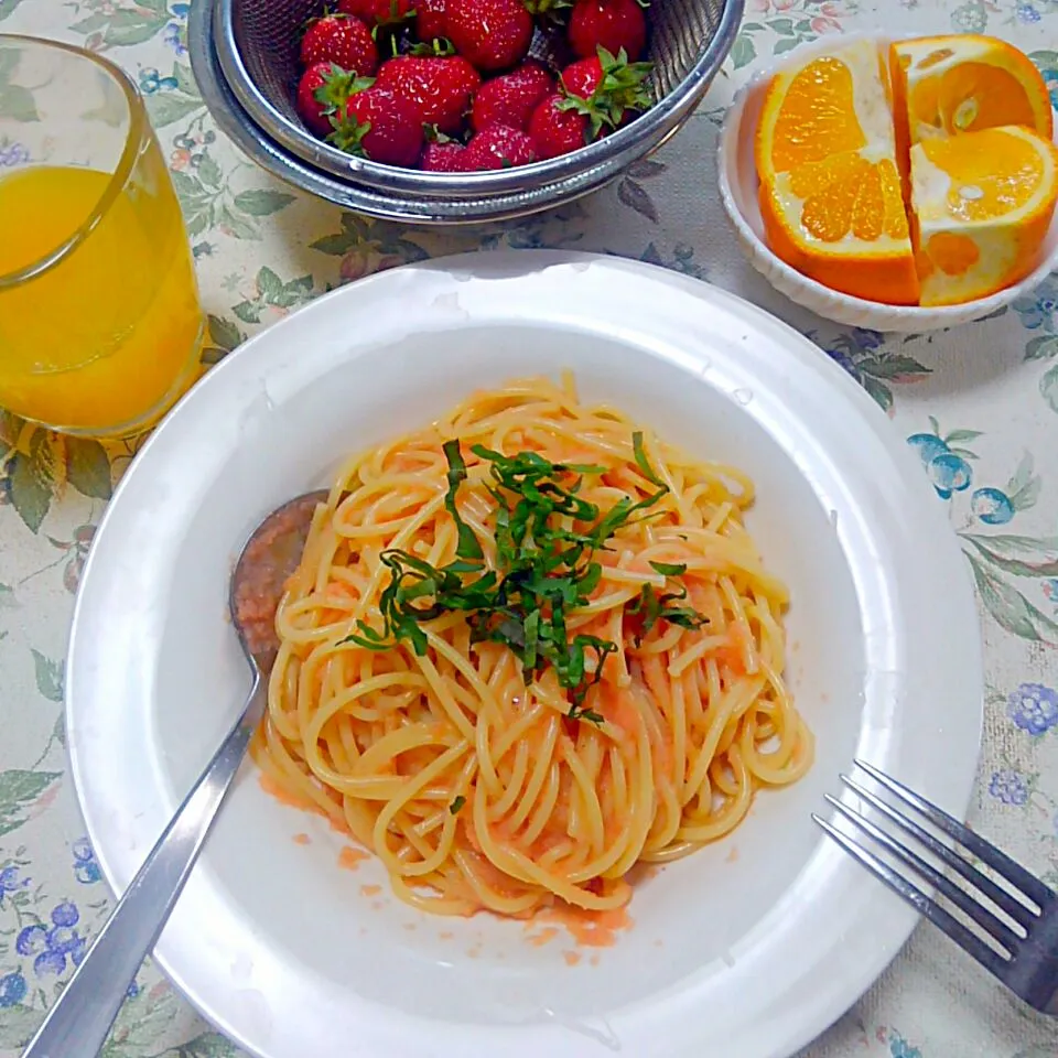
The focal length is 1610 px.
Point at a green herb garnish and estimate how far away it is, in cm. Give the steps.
Location: (525, 572)
Edges: (346, 638), (667, 489)
Size in pixels = sqrt((667 - 346)^2 + (638 - 489)^2) = 354 px
True size: about 9.6 cm
Depth = focal length * true size / size in pixels = 1610 * 9.6 / 354 = 43.7 cm
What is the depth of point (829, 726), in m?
0.428
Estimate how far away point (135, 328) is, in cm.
46.3
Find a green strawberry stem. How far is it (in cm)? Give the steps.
Location: (612, 92)
Edges: (584, 116), (652, 63)
Size in pixels = sqrt((652 - 584)^2 + (116 - 63)^2) = 86 px
True size: about 2.6 cm
Depth = focal length * true size / size in pixels = 1610 * 2.6 / 86 = 48.7 cm
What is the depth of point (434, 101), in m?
0.493
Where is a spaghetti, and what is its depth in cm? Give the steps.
Location: (531, 656)
Edges: (254, 753), (769, 576)
Size in pixels = sqrt((769 - 254)^2 + (753 - 576)^2) = 545 px
True size: about 15.0 cm
Depth = focal length * true size / size in pixels = 1610 * 15.0 / 545 = 44.3 cm
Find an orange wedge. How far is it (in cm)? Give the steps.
Location: (837, 174)
Edges: (814, 57), (859, 295)
Size in pixels = sqrt((859 - 814)^2 + (295 - 57)^2) = 242 px
True size: about 7.3 cm
Depth = focal length * true size / size in pixels = 1610 * 7.3 / 242 = 48.6 cm
